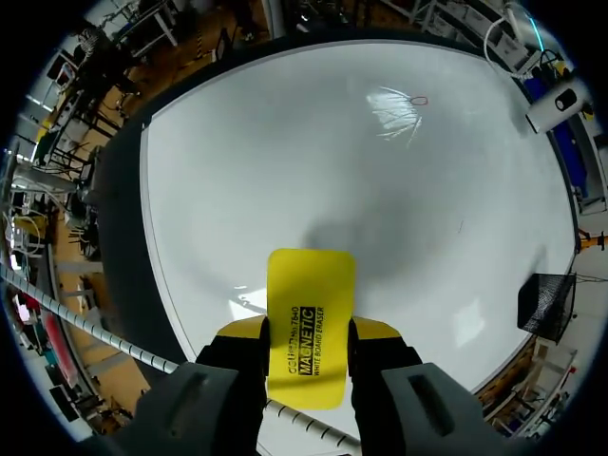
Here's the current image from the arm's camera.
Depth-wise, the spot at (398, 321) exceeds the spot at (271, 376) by 8 centimeters.
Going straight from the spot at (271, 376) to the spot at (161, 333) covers 19 centimeters.
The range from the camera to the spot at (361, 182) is 18 centimeters.
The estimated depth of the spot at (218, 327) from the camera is 18 centimeters.
